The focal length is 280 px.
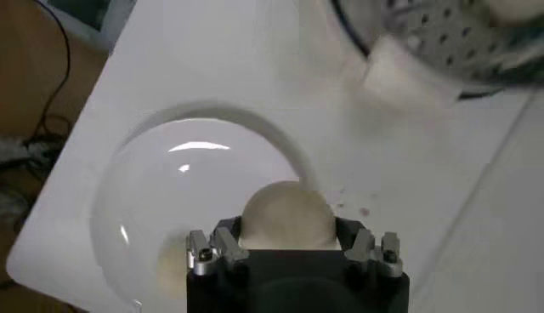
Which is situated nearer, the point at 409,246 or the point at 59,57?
the point at 409,246

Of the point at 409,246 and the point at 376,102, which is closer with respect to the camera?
the point at 376,102

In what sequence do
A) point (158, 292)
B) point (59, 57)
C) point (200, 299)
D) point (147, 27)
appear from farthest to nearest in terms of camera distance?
point (59, 57)
point (158, 292)
point (147, 27)
point (200, 299)

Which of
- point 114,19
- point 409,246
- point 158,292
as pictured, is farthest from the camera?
point 114,19

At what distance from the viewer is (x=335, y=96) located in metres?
0.42

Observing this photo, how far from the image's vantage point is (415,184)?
0.45m

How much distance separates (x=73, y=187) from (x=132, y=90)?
0.17 m

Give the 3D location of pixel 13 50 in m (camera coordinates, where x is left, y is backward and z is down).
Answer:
(0.965, -1.021, -0.394)

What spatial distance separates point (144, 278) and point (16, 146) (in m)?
0.97

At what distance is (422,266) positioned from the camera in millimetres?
476

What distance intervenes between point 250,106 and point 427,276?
0.41 meters

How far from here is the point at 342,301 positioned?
12.7 cm

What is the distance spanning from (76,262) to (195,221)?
191 mm

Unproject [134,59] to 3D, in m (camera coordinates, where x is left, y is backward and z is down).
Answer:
(0.199, -0.392, -0.139)

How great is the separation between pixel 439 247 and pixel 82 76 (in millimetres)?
1236

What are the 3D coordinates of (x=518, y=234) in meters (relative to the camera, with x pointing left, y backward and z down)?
(-0.423, -0.479, 0.133)

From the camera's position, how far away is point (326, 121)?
42.8cm

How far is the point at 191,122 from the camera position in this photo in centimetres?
38.8

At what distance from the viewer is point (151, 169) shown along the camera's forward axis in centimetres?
40.9

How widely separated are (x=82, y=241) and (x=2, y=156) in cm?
85.2

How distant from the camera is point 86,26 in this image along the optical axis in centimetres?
85.0

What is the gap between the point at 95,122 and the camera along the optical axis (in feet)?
1.31

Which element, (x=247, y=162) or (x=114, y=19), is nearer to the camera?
(x=247, y=162)
